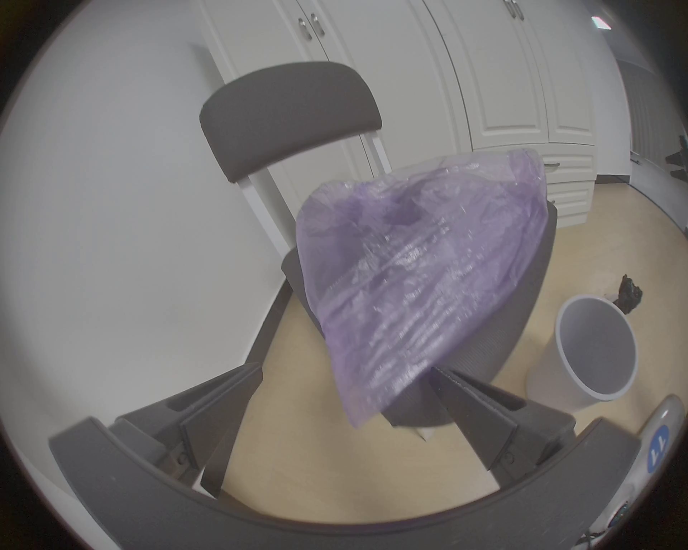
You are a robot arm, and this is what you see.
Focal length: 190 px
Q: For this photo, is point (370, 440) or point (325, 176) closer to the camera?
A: point (370, 440)
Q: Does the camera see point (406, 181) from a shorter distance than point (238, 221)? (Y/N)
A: Y
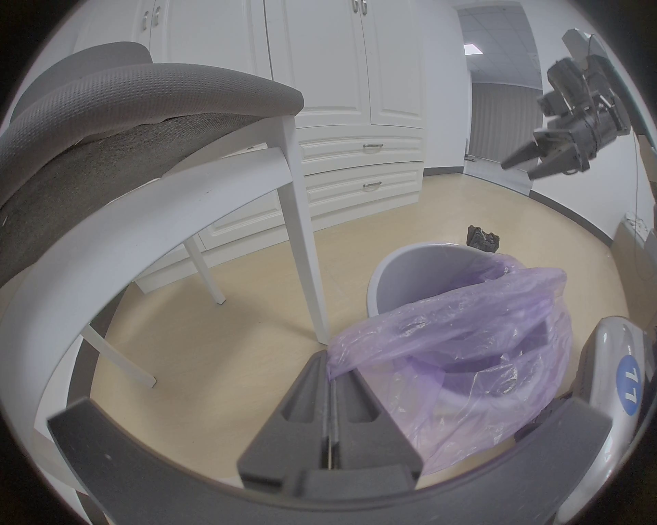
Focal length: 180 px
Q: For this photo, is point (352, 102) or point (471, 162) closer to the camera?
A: point (352, 102)
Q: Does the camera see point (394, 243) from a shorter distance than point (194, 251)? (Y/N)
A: N
